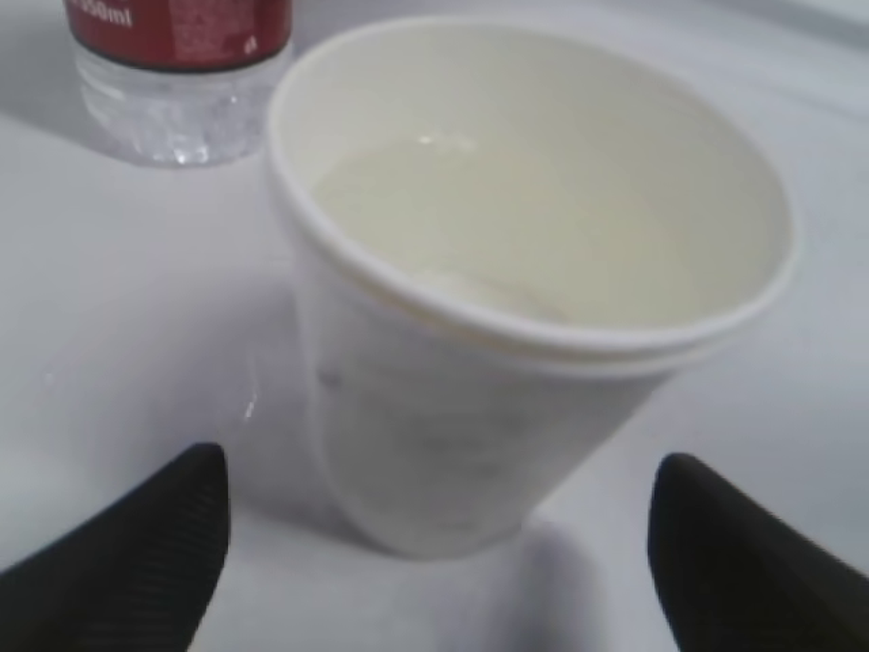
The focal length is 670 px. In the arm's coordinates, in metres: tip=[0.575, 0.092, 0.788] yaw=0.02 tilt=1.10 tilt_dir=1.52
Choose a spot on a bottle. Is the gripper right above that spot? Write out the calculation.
Bottle: pixel (179, 74)
Where the gripper would land: (433, 544)
Gap right in the image ≈ -0.078 m
Gap up in the image ≈ 0.123 m
Image right, in the arm's axes = (cos(yaw), sin(yaw)) = (cos(0.02), sin(0.02)) = (1.000, 0.020)
Image up, in the arm's axes = (-sin(yaw), cos(yaw)) = (-0.020, 1.000)
Move = gap right * image right + gap up * image up = -0.078 * (1.000, 0.020) + 0.123 * (-0.020, 1.000) = (-0.080, 0.121) m
Target = tip + move = (0.575, 0.092) + (-0.080, 0.121) = (0.495, 0.213) m
Distance to move = sqrt((-0.080)^2 + 0.121^2) = 0.145 m
Lined up (within 0.02 m)? 0.145 >= 0.02, so no
